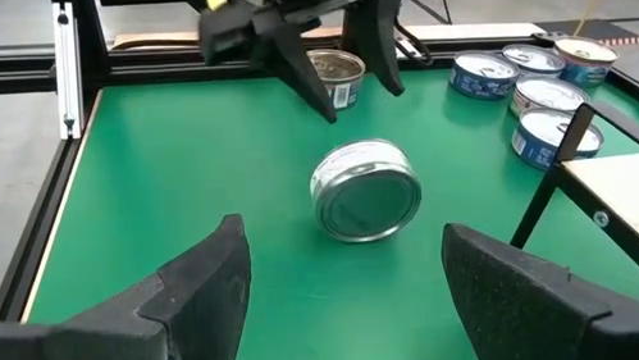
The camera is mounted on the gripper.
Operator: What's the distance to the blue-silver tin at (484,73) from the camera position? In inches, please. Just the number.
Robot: 21.3
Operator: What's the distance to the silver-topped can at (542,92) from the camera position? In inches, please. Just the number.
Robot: 19.9
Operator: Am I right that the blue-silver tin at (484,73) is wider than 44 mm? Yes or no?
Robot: Yes
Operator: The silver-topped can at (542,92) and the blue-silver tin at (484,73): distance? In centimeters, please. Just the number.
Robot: 7.3
